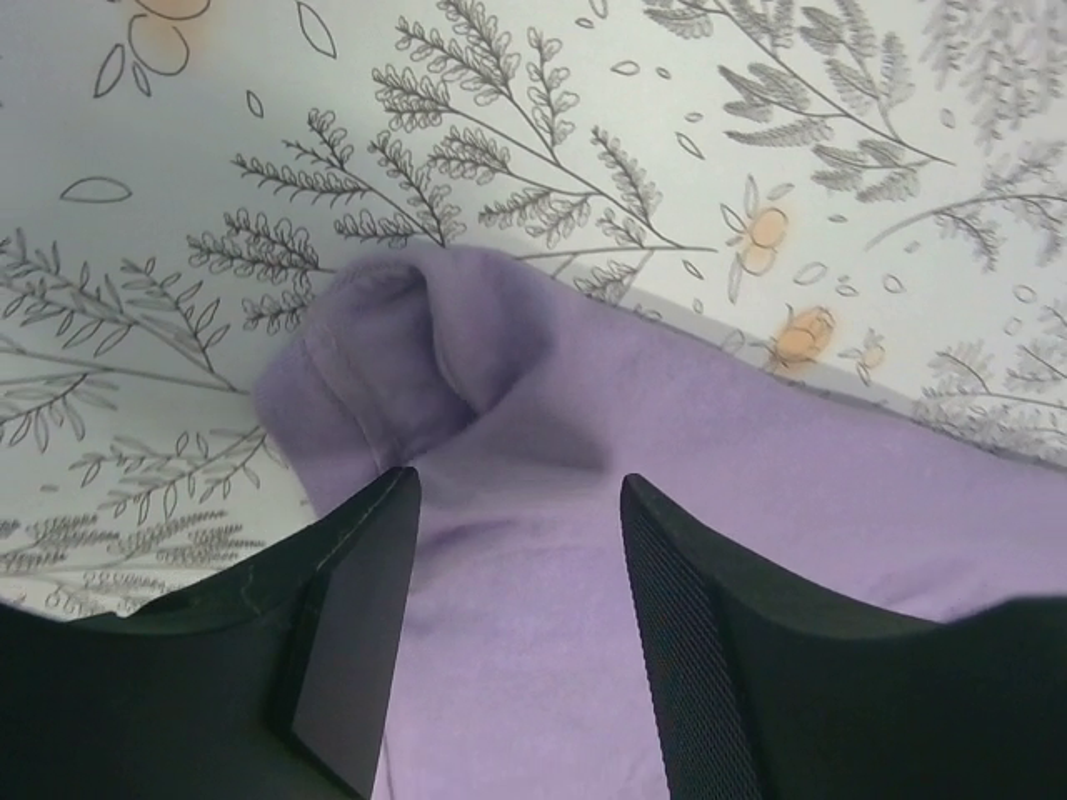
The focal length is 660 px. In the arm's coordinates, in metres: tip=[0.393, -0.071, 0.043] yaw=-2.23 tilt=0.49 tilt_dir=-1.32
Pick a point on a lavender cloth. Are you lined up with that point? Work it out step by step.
Lavender cloth: at (454, 365)
Going straight down, the gripper lands at: (493, 447)
Error right in the picture ≈ -0.009 m
Error up in the picture ≈ 0.022 m
Picture right, in the arm's axes = (cos(yaw), sin(yaw)) = (cos(-2.23), sin(-2.23)) = (-0.612, -0.790)
Picture up, in the arm's axes = (-sin(yaw), cos(yaw)) = (0.790, -0.612)
Move = error right × picture right + error up × picture up = -0.009 × (-0.612, -0.790) + 0.022 × (0.790, -0.612) = (0.023, -0.006) m
New position = tip + move = (0.393, -0.071) + (0.023, -0.006) = (0.416, -0.077) m
Length of the move = √(0.023² + (-0.006)²) = 0.024 m
Lined up (within 0.02 m)? 0.024 ≥ 0.02, so no
